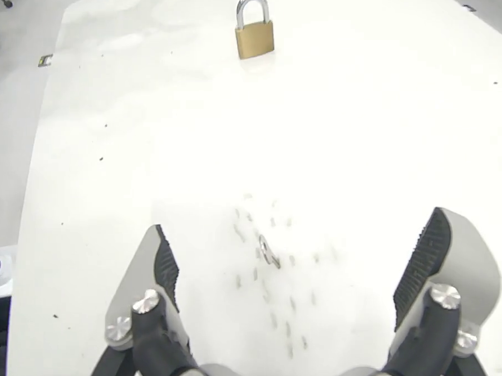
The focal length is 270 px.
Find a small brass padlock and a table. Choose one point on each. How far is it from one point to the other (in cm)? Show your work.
Small brass padlock: at (254, 35), depth ~ 30.7 cm
Table: at (420, 97), depth ~ 28.1 cm
Offset across the image ~ 19.7 cm
Depth offset = 30.7 - 28.1 = 2.6 cm
Straight-line distance = sqrt(offset across the image**2 + depth offset**2) = sqrt(19.7**2 + 2.6**2) = 19.9 cm
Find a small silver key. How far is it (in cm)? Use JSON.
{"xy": [269, 252], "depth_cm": 19.3}
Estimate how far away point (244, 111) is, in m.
0.27
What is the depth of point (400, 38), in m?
0.34
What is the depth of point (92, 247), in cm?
20.2
